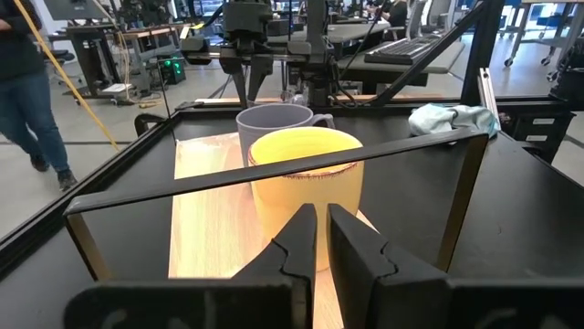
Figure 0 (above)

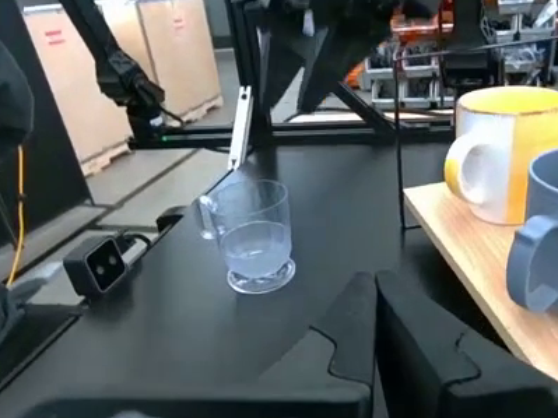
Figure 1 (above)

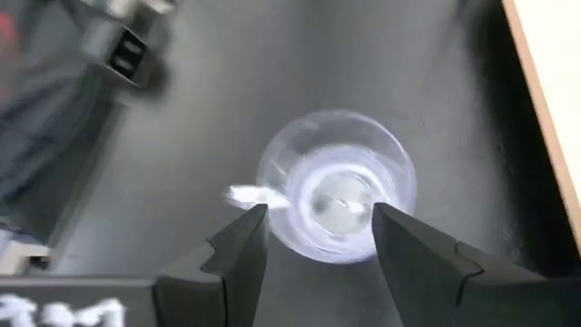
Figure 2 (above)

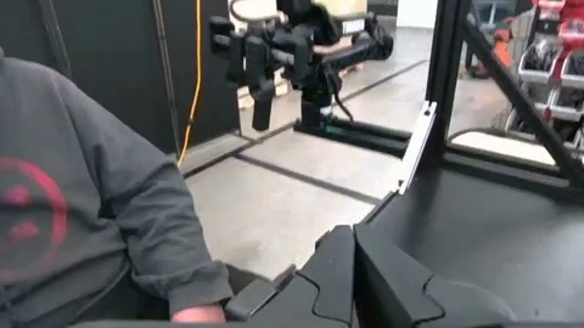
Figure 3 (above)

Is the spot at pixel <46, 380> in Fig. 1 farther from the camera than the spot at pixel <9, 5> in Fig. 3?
no
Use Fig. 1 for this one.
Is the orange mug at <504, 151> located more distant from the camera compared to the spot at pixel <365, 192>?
no
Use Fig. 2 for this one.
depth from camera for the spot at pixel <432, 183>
about 210 millimetres
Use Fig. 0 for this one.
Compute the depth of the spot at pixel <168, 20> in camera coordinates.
about 4522 millimetres
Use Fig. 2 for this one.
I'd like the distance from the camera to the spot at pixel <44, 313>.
about 35 millimetres
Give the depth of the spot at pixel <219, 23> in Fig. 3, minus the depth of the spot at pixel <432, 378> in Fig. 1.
537 millimetres
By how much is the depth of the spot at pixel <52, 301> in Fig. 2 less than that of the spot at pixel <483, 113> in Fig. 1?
294 millimetres
